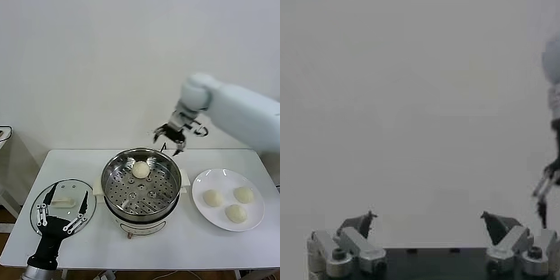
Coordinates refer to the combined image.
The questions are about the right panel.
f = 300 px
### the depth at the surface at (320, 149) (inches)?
26.6 in

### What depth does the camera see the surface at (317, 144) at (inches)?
26.6 in

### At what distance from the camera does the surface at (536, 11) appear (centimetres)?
78.4 cm

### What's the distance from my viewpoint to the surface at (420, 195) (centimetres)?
69.2 cm

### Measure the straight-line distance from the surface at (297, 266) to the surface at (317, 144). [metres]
0.271 m

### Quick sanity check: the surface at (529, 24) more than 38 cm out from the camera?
yes

